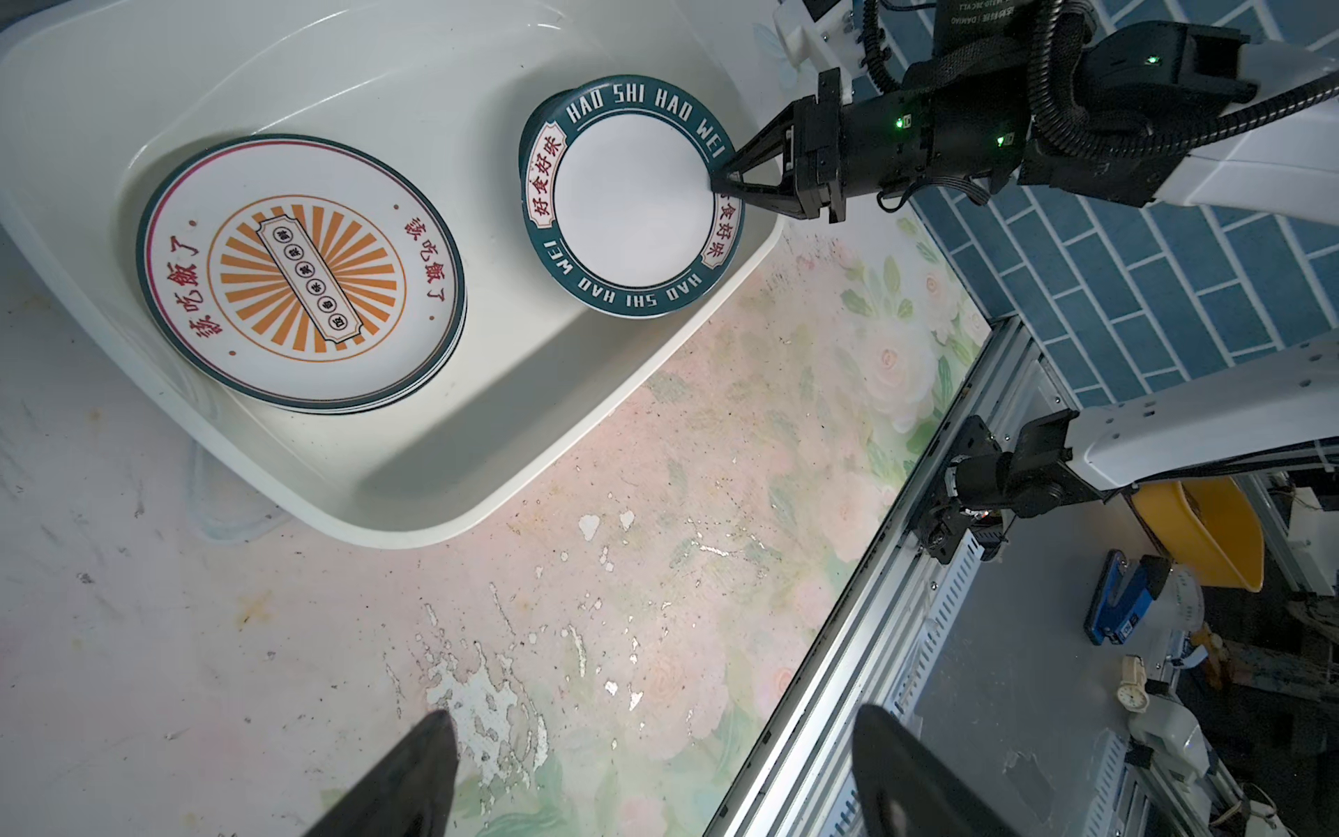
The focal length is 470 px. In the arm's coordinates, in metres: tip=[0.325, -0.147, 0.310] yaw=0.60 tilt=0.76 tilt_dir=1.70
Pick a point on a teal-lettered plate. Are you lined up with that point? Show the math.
Teal-lettered plate: at (630, 224)
Going straight down, the gripper lands at: (492, 604)
Error right in the picture ≈ 0.091 m
Error up in the picture ≈ 0.294 m
Picture right, in the arm's axes = (cos(yaw), sin(yaw)) = (cos(0.60), sin(0.60)) = (0.825, 0.565)
Picture up, in the arm's axes = (-sin(yaw), cos(yaw)) = (-0.565, 0.825)
Move = error right × picture right + error up × picture up = 0.091 × (0.825, 0.565) + 0.294 × (-0.565, 0.825) = (-0.091, 0.294) m
Target = tip + move = (0.325, -0.147) + (-0.091, 0.294) = (0.234, 0.147) m
Distance to move = √((-0.091)² + 0.294²) = 0.308 m
Lined up (within 0.02 m)? 0.308 ≥ 0.02, so no
